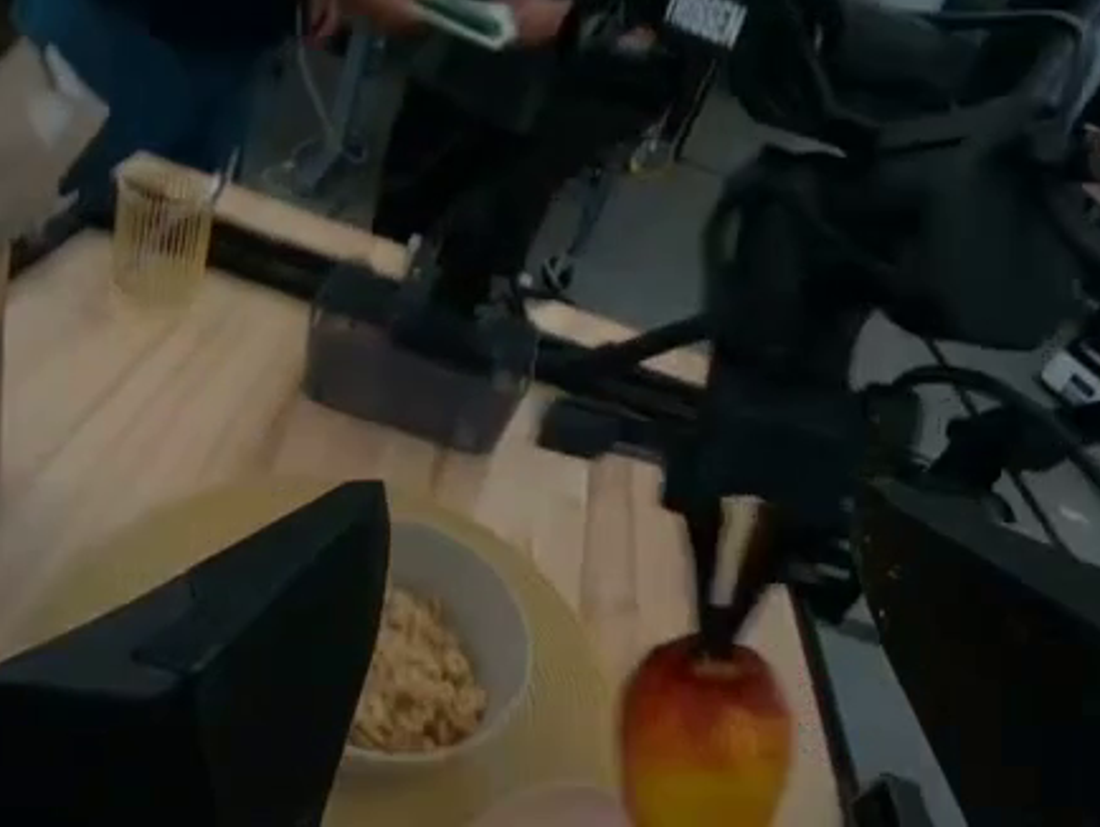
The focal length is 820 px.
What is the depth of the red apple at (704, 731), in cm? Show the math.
True size ≈ 7.0 cm
Edge pixels: (622, 731), (792, 731)
Apparent size = 792 - 622 = 170 px
Distance from the camera = focal length × true size / apparent size = 820 × 7.0 / 170 = 33.8 cm
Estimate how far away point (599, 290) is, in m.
3.24
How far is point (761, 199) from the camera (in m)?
0.32
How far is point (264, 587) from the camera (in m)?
0.07
